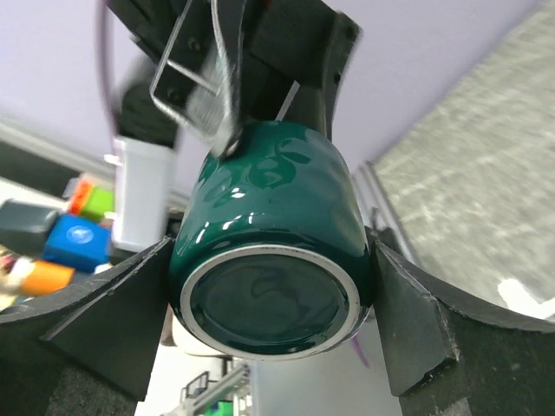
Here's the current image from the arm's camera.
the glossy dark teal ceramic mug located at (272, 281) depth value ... 12.3cm
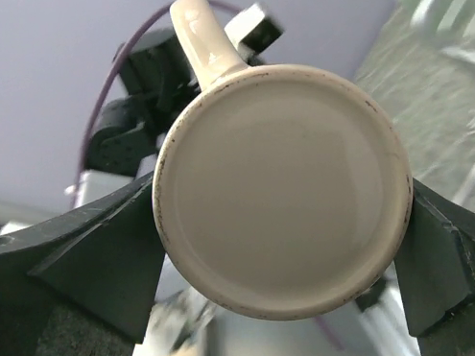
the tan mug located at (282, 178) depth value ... 10.5cm
